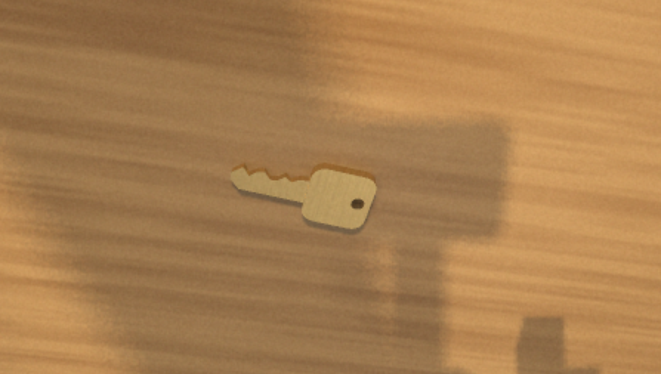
Determine whether the spot at pixel (522, 342) is positioned farther from the camera than the key @ (317, 191). (yes/no) Answer: Yes
Distance from camera: which is greater, the spot at pixel (187, 83) or the spot at pixel (426, 216)? Answer: The spot at pixel (426, 216) is further.
does the spot at pixel (266, 241) sit further than 4 inches away from the lens
(yes/no) Answer: Yes
How far does the camera sit from the spot at pixel (438, 367)? Measure in inches. Answer: I'd estimate 9.3 inches.
